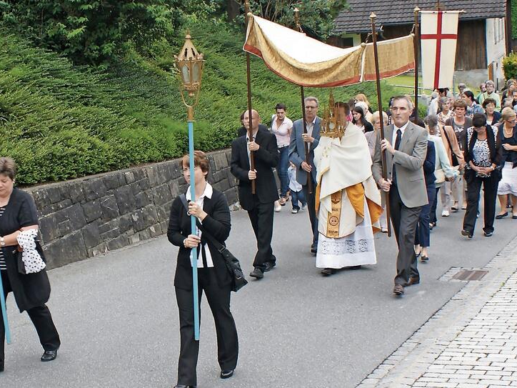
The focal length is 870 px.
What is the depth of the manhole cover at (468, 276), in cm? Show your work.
Edges: (453, 276), (484, 276)
True size ~ 35.6 cm
Apparent size = 484 - 453 = 31 px
Distance = focal length * true size / apparent size = 870 * 35.6 / 31 = 999.1 cm
